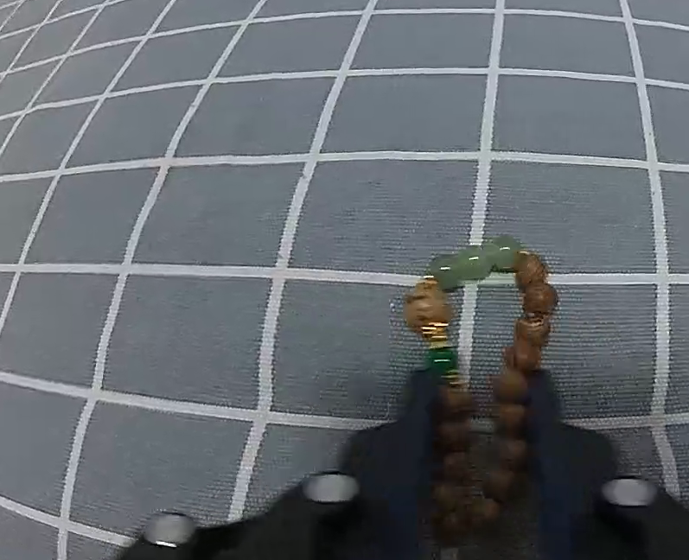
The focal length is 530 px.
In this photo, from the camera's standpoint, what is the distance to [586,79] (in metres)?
0.15

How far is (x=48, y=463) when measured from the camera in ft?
0.41

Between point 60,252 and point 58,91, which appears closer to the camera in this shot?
point 60,252

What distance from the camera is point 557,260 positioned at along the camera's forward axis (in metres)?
0.12

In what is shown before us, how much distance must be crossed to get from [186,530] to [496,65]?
157 millimetres

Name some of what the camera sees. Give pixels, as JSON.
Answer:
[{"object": "brown bead bracelet", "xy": [529, 328]}]

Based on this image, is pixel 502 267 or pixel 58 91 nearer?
pixel 502 267

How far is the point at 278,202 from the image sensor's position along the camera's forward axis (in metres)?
0.15

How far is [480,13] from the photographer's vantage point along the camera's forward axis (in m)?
0.17

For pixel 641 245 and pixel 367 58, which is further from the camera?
pixel 367 58

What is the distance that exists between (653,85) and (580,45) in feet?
0.10

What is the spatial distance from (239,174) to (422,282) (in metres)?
0.07

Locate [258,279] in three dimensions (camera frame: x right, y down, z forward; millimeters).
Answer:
(-23, 0, 138)

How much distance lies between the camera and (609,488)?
70mm

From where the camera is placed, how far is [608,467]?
0.252ft

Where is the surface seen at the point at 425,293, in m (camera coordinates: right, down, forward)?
(0.019, 0.003, 0.126)

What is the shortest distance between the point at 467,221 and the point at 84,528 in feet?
0.43

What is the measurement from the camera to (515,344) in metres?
0.11
